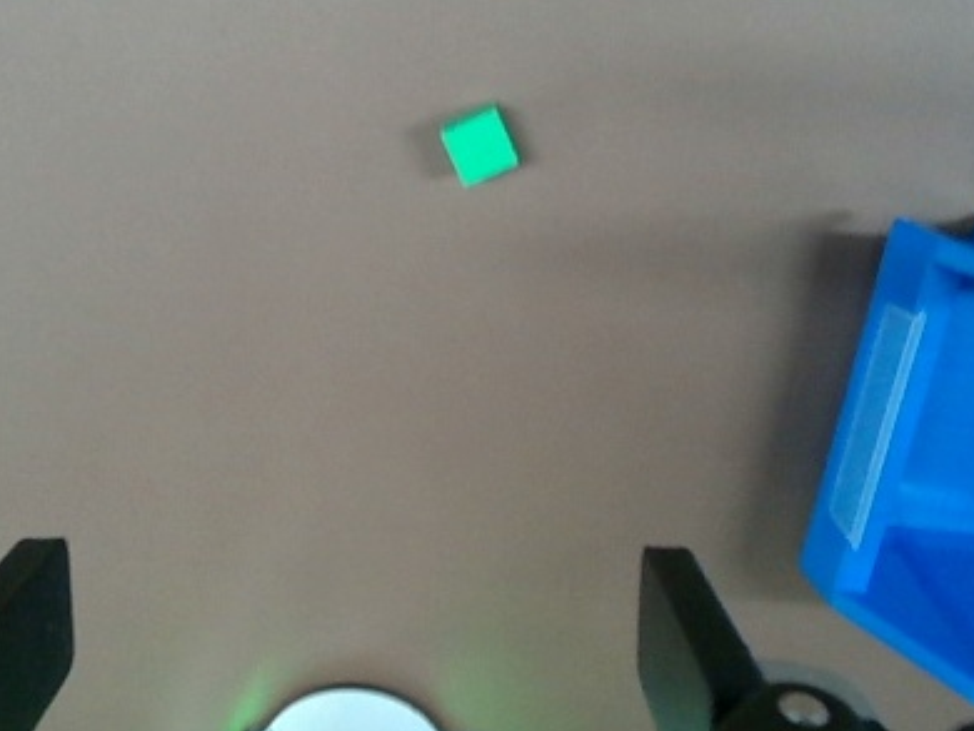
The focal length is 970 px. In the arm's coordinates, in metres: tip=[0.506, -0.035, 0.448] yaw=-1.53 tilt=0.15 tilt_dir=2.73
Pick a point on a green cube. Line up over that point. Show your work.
Green cube: pixel (478, 143)
Where the gripper would land: (448, 182)
Error right in the picture ≈ 0.019 m
Error up in the picture ≈ 0.027 m
Picture right, in the arm's axes = (cos(yaw), sin(yaw)) = (cos(-1.53), sin(-1.53)) = (0.041, -0.999)
Picture up, in the arm's axes = (-sin(yaw), cos(yaw)) = (0.999, 0.041)
Move = error right · picture right + error up · picture up = 0.019 · (0.041, -0.999) + 0.027 · (0.999, 0.041) = (0.028, -0.018) m
New position = tip + move = (0.506, -0.035) + (0.028, -0.018) = (0.534, -0.053) m
Distance to move = √(0.028² + (-0.018)²) = 0.033 m
Lined up to begin with (within 0.02 m)? 0.033 ≥ 0.02, so no
